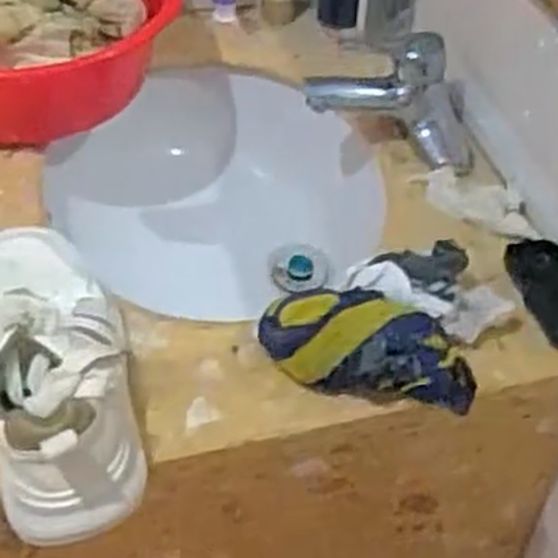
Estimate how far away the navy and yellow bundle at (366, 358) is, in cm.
70.9
